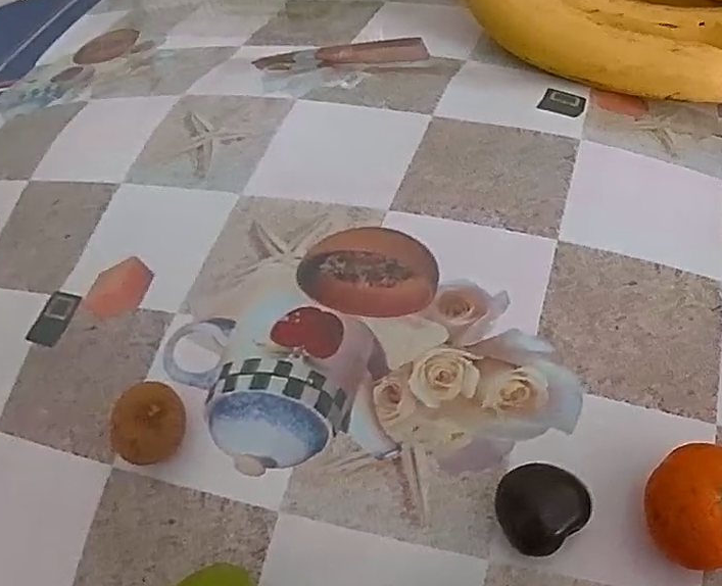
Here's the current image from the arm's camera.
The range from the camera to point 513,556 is 16.7 centimetres.
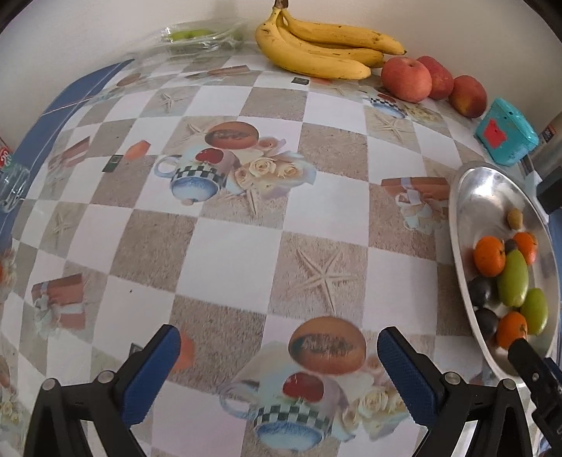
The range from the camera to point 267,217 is 18.0 centimetres.
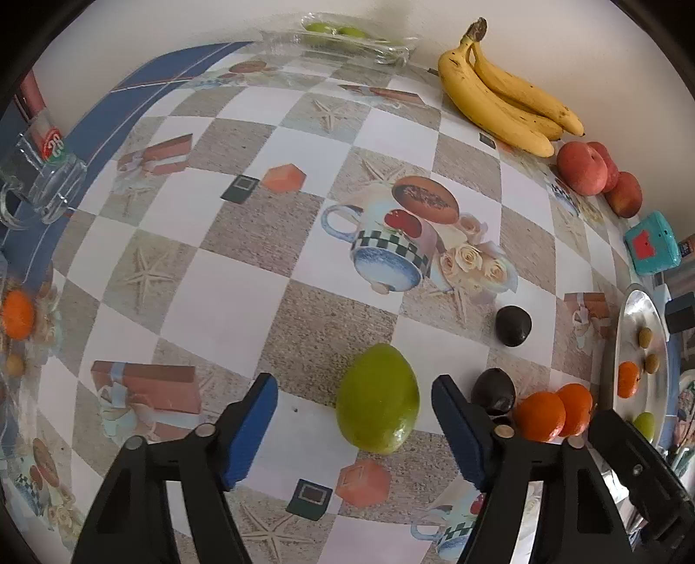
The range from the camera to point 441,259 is 16.9 centimetres.
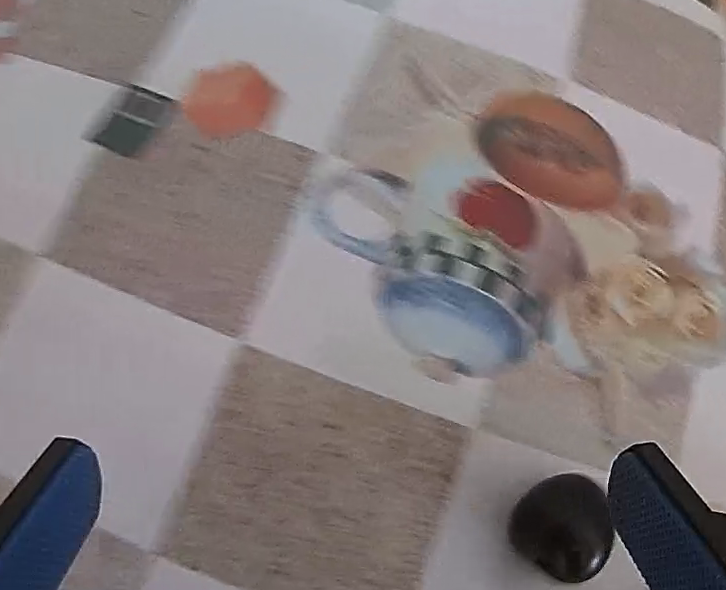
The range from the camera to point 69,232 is 16.7 centimetres.
